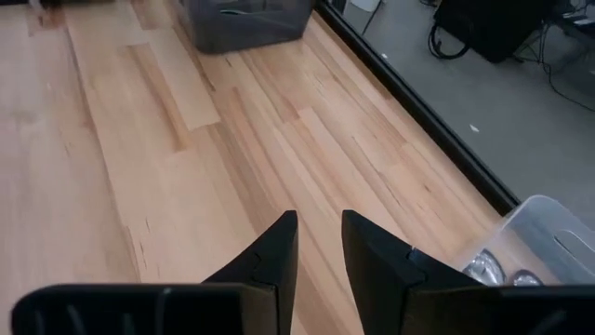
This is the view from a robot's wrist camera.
Input: The gripper tips — how far from the dark bin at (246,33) in cm?
Output: I estimate 39.6 cm.
